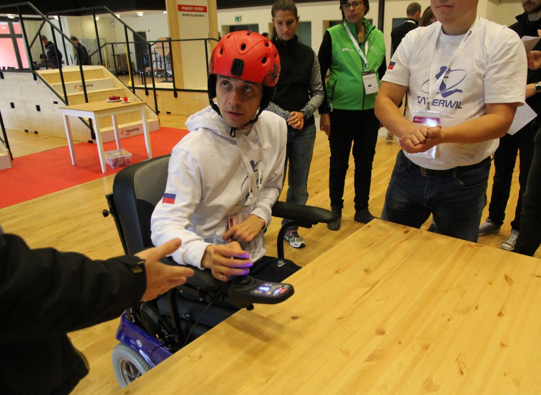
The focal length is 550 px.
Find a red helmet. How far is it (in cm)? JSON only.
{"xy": [245, 64], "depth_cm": 185.8}
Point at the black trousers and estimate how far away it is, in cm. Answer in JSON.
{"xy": [508, 169], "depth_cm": 332.9}
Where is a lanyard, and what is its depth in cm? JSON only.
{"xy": [450, 64], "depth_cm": 194.1}
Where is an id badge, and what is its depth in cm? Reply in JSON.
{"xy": [428, 123], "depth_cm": 199.6}
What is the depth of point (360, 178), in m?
3.660
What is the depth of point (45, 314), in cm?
114.6
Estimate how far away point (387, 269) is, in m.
1.800
